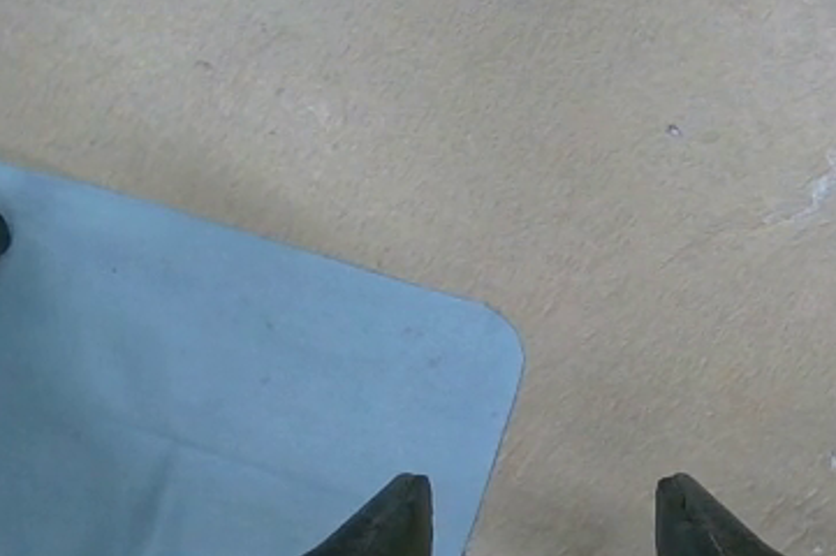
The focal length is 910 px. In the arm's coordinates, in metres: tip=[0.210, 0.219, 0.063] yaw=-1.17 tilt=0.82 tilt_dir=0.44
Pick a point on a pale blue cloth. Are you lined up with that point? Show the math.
Pale blue cloth: pixel (160, 397)
Going straight down, the gripper lands at: (555, 450)
Error right in the picture ≈ -0.088 m
Error up in the picture ≈ 0.012 m
Picture right, in the arm's axes = (cos(yaw), sin(yaw)) = (cos(-1.17), sin(-1.17)) = (0.390, -0.921)
Picture up, in the arm's axes = (-sin(yaw), cos(yaw)) = (0.921, 0.390)
Move = error right * picture right + error up * picture up = -0.088 * (0.390, -0.921) + 0.012 * (0.921, 0.390) = (-0.023, 0.086) m
Goal = tip + move = (0.210, 0.219) + (-0.023, 0.086) = (0.187, 0.305) m
Distance to move = sqrt((-0.023)^2 + 0.086^2) = 0.089 m
Lined up (within 0.02 m)? 0.089 >= 0.02, so no
